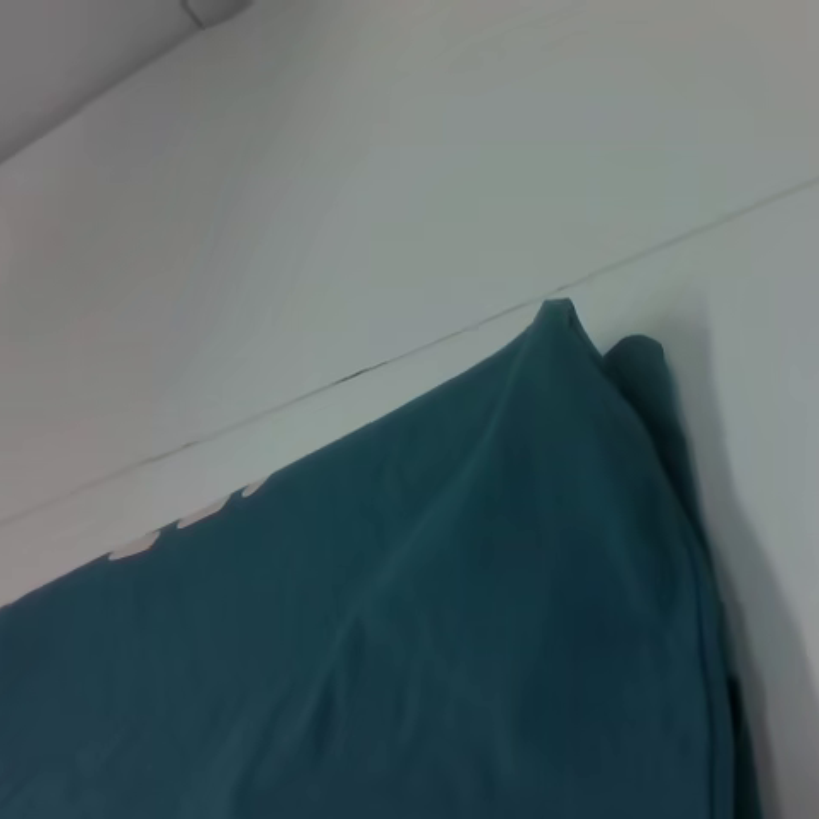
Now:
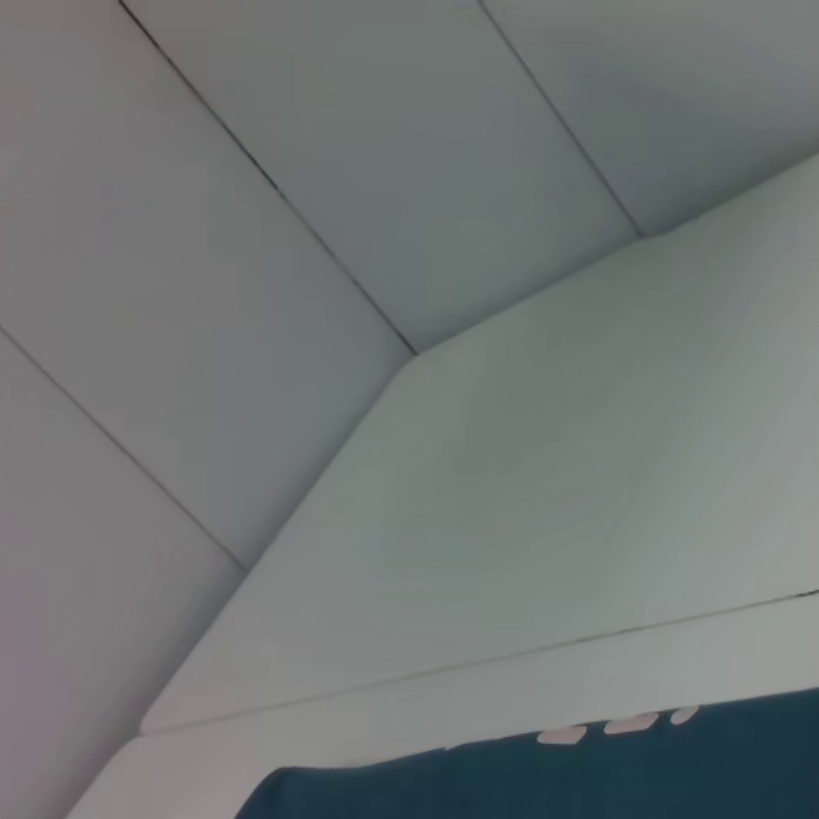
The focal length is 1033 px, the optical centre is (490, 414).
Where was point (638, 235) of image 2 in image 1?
[197, 25]
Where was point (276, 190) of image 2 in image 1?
out of view
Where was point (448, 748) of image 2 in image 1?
[15, 594]
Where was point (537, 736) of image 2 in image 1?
[109, 555]
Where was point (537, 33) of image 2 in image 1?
out of view
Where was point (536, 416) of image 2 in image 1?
[100, 235]
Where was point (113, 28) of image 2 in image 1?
out of view
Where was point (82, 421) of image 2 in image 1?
out of view
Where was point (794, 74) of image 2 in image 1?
out of view
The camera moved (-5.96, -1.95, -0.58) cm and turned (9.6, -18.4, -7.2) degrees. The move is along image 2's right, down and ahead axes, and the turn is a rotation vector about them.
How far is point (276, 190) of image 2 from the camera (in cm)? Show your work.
Match in image 1: out of view, so can't triangulate
Depth ≈ 127.6 cm
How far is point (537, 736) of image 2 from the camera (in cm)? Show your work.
Match in image 1: (109, 555)
Lens distortion: small
Corrected for the turn = (109, 555) rotated by (-9.6, 18.4, 7.2) degrees = (426, 695)
Parallax in x = 426 - 537 = -111 px
Pixels from centre = 426 - 490 = -64 px
Depth = (focal length · move right - pixels from centre · move ahead) / parallax = (1033 · (-5.96) - (-64) · (-0.58)) / (-111) = (-6156.68 - 37.12) / (-111) = -6193.8 / (-111) = 55.8 cm
